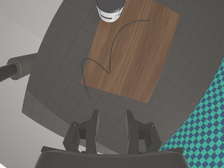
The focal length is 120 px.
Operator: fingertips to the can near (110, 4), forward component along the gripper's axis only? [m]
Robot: The can near (110, 4): 0.167 metres.
